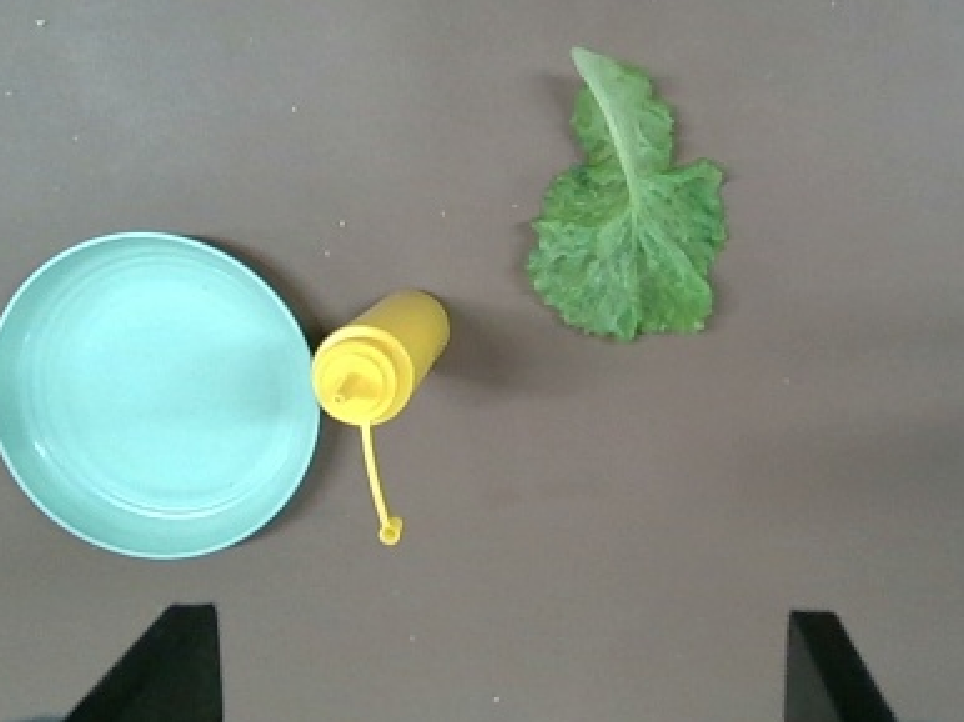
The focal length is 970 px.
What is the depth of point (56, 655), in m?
0.619
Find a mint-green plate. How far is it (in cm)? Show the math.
Location: (151, 395)
Endpoints: (124, 235), (177, 556)
Apparent size = sqrt((177 - 124)^2 + (556 - 235)^2) = 325 px
Real size ≈ 19.6 cm
Distance = focal length * real size / apparent size = 970 * 19.6 / 325 = 58.5 cm
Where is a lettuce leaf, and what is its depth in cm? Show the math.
Location: (628, 226)
Endpoints: (606, 337), (660, 101)
Apparent size = sqrt((660 - 606)^2 + (337 - 101)^2) = 242 px
Real size ≈ 14.1 cm
Distance = focal length * real size / apparent size = 970 * 14.1 / 242 = 56.5 cm
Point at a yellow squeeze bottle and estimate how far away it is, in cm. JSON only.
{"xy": [373, 363], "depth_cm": 43.1}
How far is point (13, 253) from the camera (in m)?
0.583
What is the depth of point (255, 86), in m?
0.567
